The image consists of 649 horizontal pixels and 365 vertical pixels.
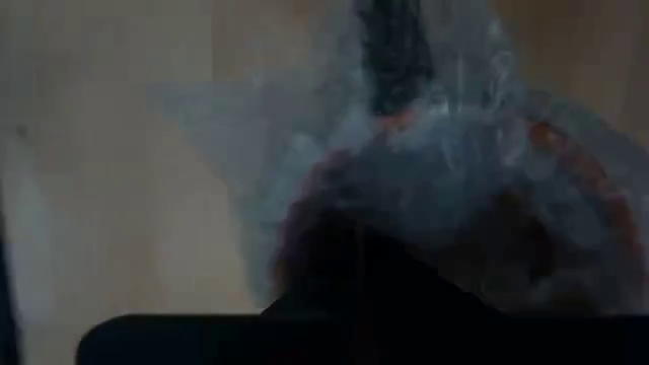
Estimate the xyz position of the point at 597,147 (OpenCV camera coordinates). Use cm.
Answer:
(12.7, -1.7, 15.2)

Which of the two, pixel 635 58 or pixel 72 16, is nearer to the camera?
pixel 635 58

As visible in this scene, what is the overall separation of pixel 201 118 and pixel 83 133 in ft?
0.256

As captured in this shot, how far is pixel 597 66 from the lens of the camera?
0.153 m

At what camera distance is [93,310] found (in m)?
0.217

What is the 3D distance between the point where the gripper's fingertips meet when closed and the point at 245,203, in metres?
0.095

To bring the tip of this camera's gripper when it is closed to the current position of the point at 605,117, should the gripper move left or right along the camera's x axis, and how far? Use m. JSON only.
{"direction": "right", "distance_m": 0.123}

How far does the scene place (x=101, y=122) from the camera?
0.194 metres

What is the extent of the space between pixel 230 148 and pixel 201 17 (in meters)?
0.072

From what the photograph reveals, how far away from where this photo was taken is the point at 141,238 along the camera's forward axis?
0.203 m

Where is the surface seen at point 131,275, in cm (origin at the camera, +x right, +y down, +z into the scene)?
(-12.4, 5.8, 20.9)

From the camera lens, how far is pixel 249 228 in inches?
7.43

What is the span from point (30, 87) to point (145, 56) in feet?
0.260

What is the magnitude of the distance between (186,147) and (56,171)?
91 mm

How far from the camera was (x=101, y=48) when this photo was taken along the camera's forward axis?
18.6 cm

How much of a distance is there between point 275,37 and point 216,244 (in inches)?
4.81

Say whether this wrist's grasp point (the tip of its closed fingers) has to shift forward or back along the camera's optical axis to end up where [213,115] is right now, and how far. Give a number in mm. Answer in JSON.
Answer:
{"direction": "forward", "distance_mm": 72}

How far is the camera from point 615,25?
149mm

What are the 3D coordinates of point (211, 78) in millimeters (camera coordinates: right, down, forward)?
(-62, -58, 180)

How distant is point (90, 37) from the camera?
18.6 centimetres

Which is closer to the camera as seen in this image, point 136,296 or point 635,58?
point 635,58

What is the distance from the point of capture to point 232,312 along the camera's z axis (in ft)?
0.663

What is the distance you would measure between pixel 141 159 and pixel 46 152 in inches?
2.58

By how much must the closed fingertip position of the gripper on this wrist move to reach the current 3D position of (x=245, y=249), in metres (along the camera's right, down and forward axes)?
(-0.057, 0.020, 0.083)
